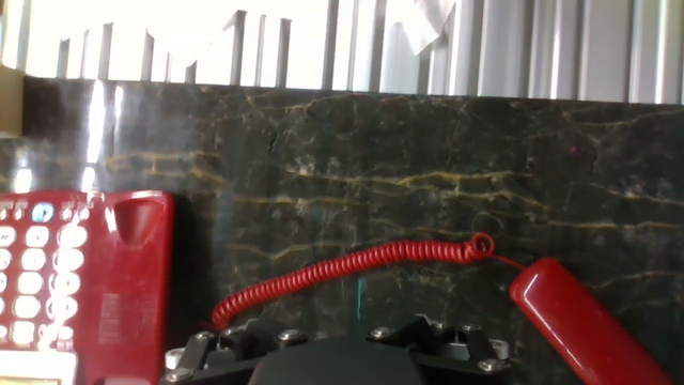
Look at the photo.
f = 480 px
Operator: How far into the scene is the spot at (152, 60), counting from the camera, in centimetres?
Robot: Approx. 38.1 cm
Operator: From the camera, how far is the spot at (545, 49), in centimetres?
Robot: Approx. 38.7 cm
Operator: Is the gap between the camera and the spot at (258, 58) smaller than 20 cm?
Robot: No
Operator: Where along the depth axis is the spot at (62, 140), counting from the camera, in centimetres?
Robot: Approx. 38.2 cm
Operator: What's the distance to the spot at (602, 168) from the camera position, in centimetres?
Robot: Approx. 39.2 cm
